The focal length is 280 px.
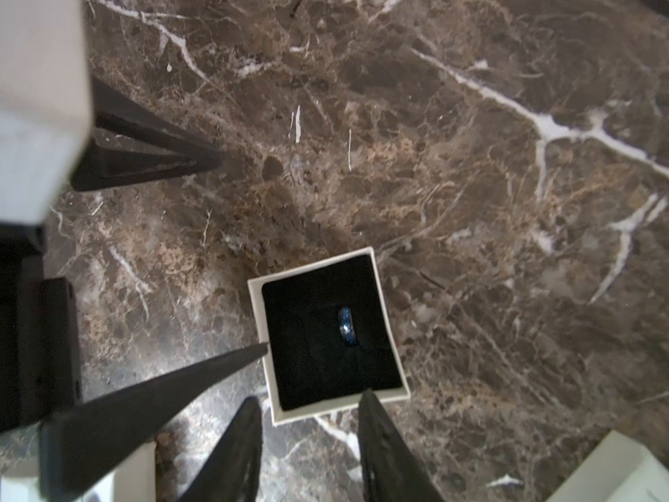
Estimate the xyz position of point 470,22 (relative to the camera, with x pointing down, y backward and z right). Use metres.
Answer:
(-0.146, -0.201, 0.091)

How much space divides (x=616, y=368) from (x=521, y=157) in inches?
4.77

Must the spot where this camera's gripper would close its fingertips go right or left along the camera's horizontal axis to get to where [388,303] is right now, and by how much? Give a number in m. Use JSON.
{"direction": "right", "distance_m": 0.041}

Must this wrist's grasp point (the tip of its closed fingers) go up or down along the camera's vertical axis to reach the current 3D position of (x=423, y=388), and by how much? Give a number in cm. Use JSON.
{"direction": "down", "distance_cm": 2.5}

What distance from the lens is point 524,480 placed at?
0.537 feet

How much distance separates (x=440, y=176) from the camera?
18.8cm

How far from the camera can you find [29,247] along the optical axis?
80 millimetres

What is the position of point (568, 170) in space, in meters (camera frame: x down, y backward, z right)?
(-0.046, -0.184, 0.140)

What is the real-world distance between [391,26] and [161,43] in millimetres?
183

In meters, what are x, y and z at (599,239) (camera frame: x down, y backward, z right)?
(-0.006, -0.178, 0.152)

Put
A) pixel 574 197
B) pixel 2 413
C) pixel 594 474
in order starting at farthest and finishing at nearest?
1. pixel 574 197
2. pixel 594 474
3. pixel 2 413

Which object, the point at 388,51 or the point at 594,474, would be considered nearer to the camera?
the point at 594,474

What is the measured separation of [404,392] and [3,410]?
0.149 meters

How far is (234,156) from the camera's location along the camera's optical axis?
0.199m

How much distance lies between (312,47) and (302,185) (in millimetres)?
99

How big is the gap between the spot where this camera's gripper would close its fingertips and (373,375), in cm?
6.5

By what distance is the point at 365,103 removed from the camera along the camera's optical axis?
19.8cm

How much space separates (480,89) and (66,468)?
0.843 ft

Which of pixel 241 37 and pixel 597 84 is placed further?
pixel 241 37

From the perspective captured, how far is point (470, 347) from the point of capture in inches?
6.84

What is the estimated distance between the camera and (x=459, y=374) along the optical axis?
0.565 feet

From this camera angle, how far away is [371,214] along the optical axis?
0.188 m

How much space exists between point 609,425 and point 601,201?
116 mm

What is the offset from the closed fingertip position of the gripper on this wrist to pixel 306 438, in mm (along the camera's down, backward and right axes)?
(57, -77, -9)

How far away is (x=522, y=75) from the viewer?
0.636 feet

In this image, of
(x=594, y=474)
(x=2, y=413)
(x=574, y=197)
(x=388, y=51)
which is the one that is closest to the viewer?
(x=2, y=413)
